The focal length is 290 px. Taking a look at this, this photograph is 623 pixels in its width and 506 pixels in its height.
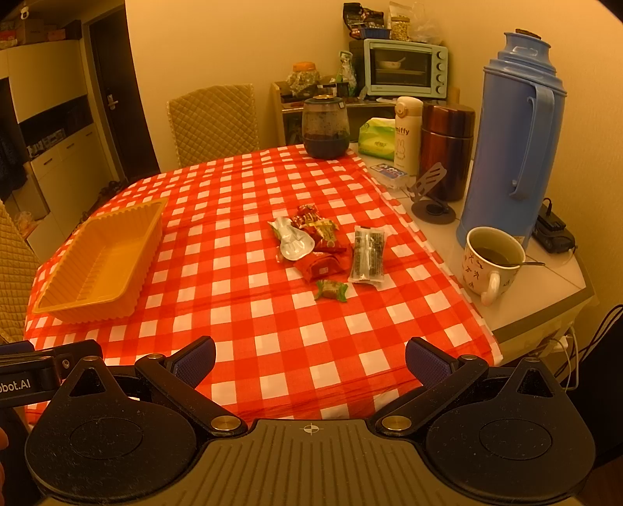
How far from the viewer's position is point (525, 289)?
355 millimetres

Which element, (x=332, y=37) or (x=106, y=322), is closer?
(x=106, y=322)

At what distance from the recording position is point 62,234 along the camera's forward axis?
1.847 m

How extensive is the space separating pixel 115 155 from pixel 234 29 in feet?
8.186

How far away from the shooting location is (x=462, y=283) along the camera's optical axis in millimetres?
380

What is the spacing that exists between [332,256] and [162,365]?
1.084 feet

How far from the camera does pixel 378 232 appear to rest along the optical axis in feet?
1.352

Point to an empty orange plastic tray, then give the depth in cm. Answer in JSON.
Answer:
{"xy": [101, 269], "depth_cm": 46.8}

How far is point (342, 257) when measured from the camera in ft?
1.442

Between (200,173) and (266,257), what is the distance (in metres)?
0.474

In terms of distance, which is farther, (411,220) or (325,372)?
(411,220)

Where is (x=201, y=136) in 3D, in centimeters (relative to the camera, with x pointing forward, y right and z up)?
(125.8, -53.6, 65.7)

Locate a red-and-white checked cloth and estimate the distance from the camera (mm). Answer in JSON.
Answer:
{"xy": [273, 331], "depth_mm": 347}

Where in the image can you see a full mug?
(491,259)

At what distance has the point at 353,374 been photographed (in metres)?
0.296

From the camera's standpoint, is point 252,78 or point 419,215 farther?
point 252,78

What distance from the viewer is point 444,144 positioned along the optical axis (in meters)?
0.486

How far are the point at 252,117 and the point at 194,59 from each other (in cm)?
52.8

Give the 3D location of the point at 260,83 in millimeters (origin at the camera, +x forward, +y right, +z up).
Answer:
(1330, -270, 1009)

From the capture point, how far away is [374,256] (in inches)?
15.45

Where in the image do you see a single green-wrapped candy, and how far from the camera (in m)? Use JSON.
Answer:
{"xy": [331, 290], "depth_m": 0.374}
